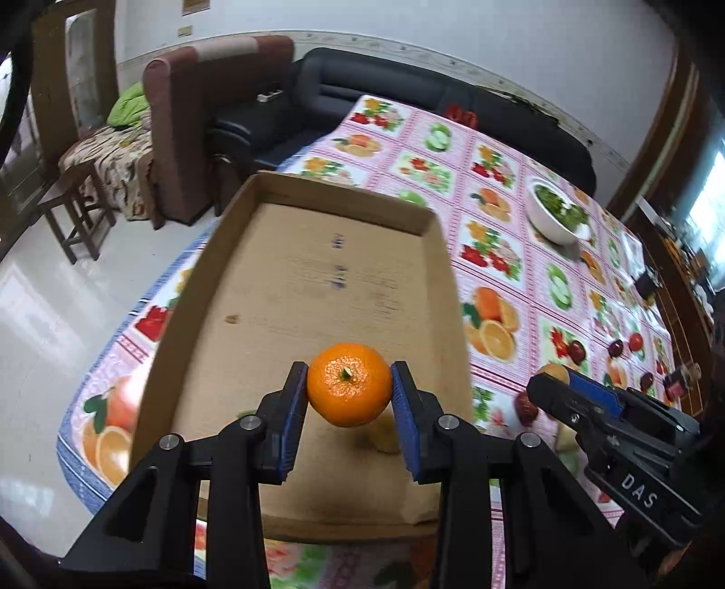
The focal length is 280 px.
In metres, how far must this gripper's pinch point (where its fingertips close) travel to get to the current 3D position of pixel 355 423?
0.032

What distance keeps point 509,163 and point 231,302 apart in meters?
0.555

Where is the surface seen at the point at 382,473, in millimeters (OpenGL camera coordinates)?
(22, -118, -160)

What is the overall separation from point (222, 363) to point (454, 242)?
0.287 m

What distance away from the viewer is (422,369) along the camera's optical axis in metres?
0.214

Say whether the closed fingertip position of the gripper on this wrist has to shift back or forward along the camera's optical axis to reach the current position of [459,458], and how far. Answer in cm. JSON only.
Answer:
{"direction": "back", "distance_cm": 7.1}

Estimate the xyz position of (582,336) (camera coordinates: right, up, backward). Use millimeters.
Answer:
(312, -53, -274)

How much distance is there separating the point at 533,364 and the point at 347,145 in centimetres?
41.3

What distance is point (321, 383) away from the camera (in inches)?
3.99

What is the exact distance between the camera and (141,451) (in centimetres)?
11.3

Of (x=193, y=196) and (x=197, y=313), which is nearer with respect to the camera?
(x=197, y=313)

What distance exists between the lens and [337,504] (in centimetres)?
14.3

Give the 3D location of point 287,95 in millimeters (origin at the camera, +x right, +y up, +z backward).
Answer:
(-348, 1146, -1257)

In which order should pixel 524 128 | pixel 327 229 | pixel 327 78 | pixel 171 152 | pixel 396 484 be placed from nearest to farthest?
pixel 396 484 < pixel 327 229 < pixel 171 152 < pixel 524 128 < pixel 327 78

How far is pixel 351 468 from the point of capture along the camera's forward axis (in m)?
0.160

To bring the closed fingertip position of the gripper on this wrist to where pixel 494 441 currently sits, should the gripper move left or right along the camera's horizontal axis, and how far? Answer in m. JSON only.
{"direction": "right", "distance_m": 0.045}

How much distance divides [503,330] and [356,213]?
20.4 centimetres

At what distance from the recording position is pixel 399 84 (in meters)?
1.110

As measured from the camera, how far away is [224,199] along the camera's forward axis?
1.300 metres

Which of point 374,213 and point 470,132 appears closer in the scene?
point 374,213

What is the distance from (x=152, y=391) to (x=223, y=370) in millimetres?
56

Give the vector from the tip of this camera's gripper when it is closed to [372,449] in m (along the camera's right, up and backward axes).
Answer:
(0.016, -0.068, -0.039)

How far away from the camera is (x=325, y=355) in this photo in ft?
0.354

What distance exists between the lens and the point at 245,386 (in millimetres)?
179

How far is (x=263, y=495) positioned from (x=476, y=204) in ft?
1.463

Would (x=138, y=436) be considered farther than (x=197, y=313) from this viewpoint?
No

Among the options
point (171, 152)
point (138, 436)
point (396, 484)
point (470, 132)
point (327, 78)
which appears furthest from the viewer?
point (327, 78)
